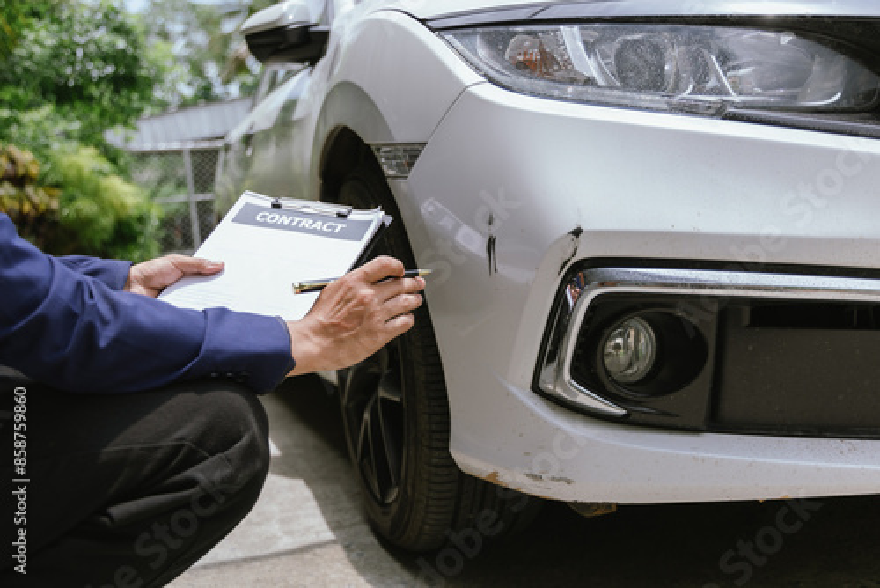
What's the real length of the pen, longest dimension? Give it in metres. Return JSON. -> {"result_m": 0.15}
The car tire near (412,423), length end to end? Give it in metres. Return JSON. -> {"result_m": 0.50}
